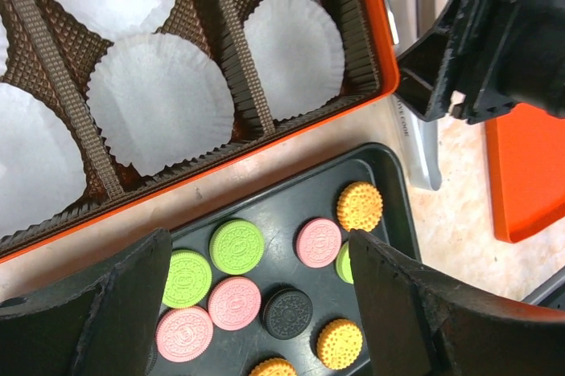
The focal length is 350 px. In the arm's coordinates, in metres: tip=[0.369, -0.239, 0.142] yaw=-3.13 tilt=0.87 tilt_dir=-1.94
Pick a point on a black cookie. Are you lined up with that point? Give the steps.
Black cookie: pixel (286, 313)
Spot straight below the gripper: (190, 206)
Error right in the picture ≈ 0.080 m
Error up in the picture ≈ -0.095 m
Picture right, in the arm's axes = (cos(yaw), sin(yaw)) = (cos(-3.13), sin(-3.13)) = (-1.000, -0.012)
Picture up, in the arm's axes = (-sin(yaw), cos(yaw)) = (0.012, -1.000)
Move = error right × picture right + error up × picture up = 0.080 × (-1.000, -0.012) + (-0.095) × (0.012, -1.000) = (-0.081, 0.094) m
Target = tip + move = (0.369, -0.239) + (-0.081, 0.094) = (0.288, -0.145) m
Length of the move = √((-0.081)² + 0.094²) = 0.124 m
Lined up (within 0.02 m)? 0.124 ≥ 0.02, so no
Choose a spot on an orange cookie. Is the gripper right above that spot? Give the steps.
Orange cookie: pixel (360, 201)
Spot straight below the gripper: (190, 206)
Error right in the picture ≈ 0.152 m
Error up in the picture ≈ -0.001 m
Picture right, in the arm's axes = (cos(yaw), sin(yaw)) = (cos(-3.13), sin(-3.13)) = (-1.000, -0.012)
Picture up, in the arm's axes = (-sin(yaw), cos(yaw)) = (0.012, -1.000)
Move = error right × picture right + error up × picture up = 0.152 × (-1.000, -0.012) + (-0.001) × (0.012, -1.000) = (-0.152, -0.001) m
Target = tip + move = (0.369, -0.239) + (-0.152, -0.001) = (0.217, -0.240) m
Length of the move = √((-0.152)² + (-0.001)²) = 0.152 m
Lined up (within 0.02 m)? 0.152 ≥ 0.02, so no
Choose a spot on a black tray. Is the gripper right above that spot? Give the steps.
Black tray: pixel (301, 198)
Spot straight below the gripper: (190, 206)
Error right in the picture ≈ 0.096 m
Error up in the picture ≈ 0.003 m
Picture right, in the arm's axes = (cos(yaw), sin(yaw)) = (cos(-3.13), sin(-3.13)) = (-1.000, -0.012)
Picture up, in the arm's axes = (-sin(yaw), cos(yaw)) = (0.012, -1.000)
Move = error right × picture right + error up × picture up = 0.096 × (-1.000, -0.012) + 0.003 × (0.012, -1.000) = (-0.096, -0.004) m
Target = tip + move = (0.369, -0.239) + (-0.096, -0.004) = (0.273, -0.243) m
Length of the move = √((-0.096)² + (-0.004)²) = 0.096 m
Lined up (within 0.02 m)? 0.096 ≥ 0.02, so no
